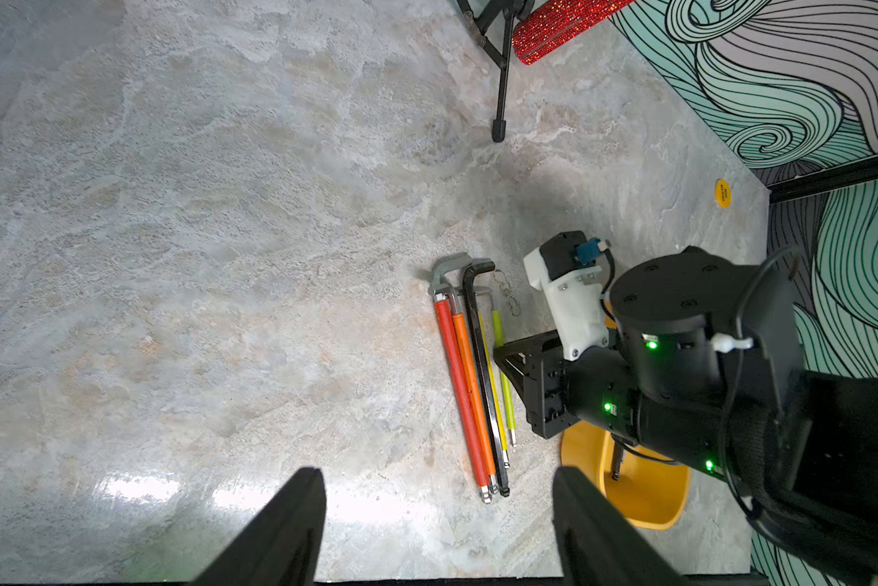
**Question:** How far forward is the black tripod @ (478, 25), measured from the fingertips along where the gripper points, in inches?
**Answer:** 14.8 inches.

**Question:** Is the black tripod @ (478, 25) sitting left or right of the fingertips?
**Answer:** Right.

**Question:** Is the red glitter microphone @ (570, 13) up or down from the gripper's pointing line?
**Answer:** Up.

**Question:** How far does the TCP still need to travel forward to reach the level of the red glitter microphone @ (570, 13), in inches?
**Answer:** 12.5 inches.

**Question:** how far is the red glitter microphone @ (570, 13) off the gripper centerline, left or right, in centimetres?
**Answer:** 12.2 centimetres to the right.

